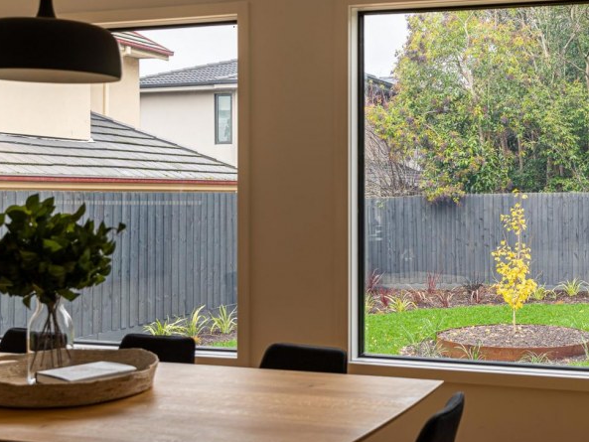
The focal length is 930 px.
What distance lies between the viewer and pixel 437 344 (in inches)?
185

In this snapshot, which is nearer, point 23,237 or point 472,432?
point 23,237

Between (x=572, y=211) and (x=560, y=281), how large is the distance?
0.35 meters

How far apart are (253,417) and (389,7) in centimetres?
274

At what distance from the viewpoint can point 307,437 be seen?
2.40 meters

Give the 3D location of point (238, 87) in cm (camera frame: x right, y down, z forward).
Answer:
(-29, -71, 497)

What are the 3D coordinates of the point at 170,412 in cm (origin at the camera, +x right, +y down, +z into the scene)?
(-36, 56, 271)

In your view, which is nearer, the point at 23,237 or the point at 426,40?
the point at 23,237

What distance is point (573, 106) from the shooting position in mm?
4430

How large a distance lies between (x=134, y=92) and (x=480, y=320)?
7.58ft

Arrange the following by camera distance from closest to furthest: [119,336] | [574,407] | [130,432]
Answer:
[130,432] < [574,407] < [119,336]

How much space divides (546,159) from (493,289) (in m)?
0.70

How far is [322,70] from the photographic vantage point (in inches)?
189

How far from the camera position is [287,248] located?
487 cm

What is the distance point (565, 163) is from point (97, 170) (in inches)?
104

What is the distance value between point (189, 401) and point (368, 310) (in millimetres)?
2107

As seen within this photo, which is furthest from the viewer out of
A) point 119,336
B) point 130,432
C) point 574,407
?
point 119,336

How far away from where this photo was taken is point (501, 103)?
4564mm

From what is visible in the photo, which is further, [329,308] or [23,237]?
[329,308]

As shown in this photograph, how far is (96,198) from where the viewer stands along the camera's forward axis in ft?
17.8

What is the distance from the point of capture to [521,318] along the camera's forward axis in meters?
4.55

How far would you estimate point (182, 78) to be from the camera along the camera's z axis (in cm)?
520

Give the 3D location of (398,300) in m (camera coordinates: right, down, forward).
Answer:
(0.54, 0.41, 4.79)
